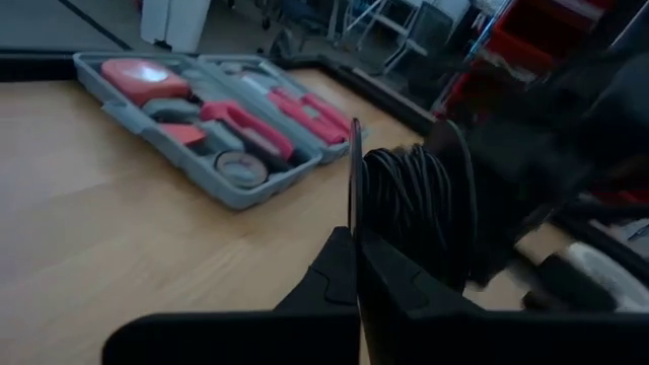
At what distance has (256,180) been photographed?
265mm

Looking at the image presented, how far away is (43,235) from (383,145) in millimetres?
418

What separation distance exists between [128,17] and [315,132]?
9.505ft

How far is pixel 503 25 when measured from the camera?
167.3 cm

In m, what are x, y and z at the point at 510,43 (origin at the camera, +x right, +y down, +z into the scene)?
(0.902, -0.698, 1.594)

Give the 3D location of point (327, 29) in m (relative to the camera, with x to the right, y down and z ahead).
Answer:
(0.004, -1.378, 2.898)

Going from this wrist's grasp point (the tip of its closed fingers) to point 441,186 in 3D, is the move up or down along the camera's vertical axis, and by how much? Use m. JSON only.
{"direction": "up", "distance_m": 0.019}

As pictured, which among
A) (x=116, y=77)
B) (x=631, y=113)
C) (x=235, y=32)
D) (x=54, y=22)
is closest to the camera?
(x=631, y=113)

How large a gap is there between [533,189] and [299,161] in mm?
204

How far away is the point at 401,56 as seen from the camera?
315.3 centimetres

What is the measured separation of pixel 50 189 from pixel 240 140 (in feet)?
0.462

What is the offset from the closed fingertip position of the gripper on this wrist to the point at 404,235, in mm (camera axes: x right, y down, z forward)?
(18, -1, 11)

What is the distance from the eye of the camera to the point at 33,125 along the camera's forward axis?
23.2 cm

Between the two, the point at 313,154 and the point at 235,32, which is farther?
the point at 235,32

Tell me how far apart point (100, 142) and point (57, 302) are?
0.136 meters

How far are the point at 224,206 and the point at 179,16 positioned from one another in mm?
2512

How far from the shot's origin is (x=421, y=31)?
3257mm

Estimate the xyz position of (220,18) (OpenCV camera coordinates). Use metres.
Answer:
(-1.122, -1.763, 3.447)

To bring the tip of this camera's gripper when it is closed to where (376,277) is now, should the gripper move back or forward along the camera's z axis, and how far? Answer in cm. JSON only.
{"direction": "back", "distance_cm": 3.3}

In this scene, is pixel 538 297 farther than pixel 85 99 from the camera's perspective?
No

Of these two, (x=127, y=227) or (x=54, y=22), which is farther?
(x=54, y=22)

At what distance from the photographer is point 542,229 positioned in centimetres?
51.8

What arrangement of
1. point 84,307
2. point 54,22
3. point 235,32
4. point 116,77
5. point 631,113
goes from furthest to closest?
point 235,32 → point 54,22 → point 116,77 → point 631,113 → point 84,307

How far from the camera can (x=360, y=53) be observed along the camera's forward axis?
427.7 centimetres

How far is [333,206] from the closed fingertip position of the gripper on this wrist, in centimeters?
21.2

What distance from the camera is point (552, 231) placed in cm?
53.0

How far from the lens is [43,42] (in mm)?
1770
